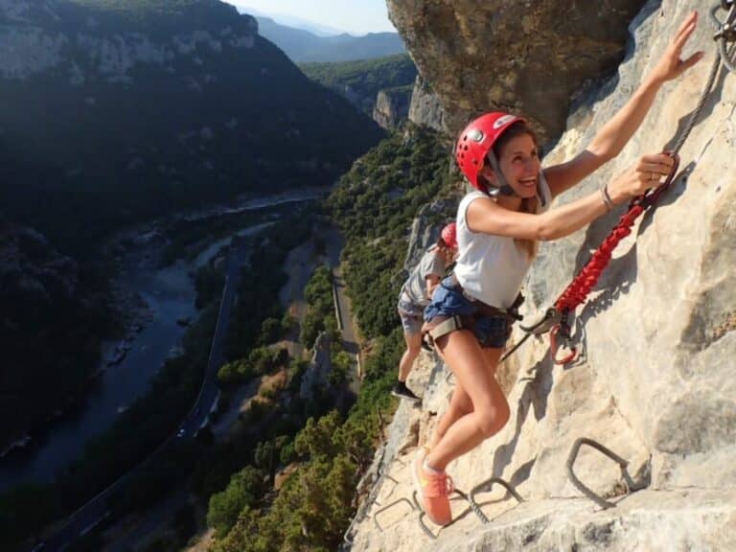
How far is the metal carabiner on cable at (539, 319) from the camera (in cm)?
412.5
